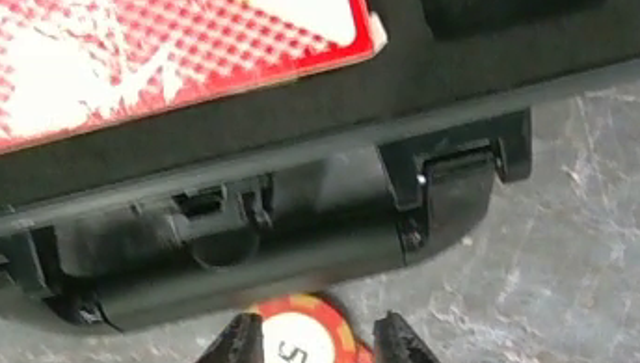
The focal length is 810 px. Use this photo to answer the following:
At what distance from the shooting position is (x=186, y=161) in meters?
0.186

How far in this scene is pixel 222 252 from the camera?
20.6cm

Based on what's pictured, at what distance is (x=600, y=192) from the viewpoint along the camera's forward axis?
249 mm

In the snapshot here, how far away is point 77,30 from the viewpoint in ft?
0.568

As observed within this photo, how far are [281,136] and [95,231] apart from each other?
90 millimetres

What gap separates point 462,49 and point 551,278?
0.104m

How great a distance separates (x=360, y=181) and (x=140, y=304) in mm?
75

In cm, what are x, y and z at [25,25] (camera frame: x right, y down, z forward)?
(-6.2, -3.3, 17.3)

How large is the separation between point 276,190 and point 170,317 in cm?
4.9

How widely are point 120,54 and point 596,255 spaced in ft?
0.526

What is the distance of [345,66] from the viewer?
7.14 inches

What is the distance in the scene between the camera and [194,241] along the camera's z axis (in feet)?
0.674

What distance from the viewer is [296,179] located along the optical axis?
0.246 metres

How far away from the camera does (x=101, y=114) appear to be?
0.581ft

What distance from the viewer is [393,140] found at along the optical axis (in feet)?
0.620

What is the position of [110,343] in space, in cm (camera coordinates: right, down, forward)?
(-6.8, 5.3, 25.8)

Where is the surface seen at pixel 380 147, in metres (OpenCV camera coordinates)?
(0.014, -0.008, 0.190)
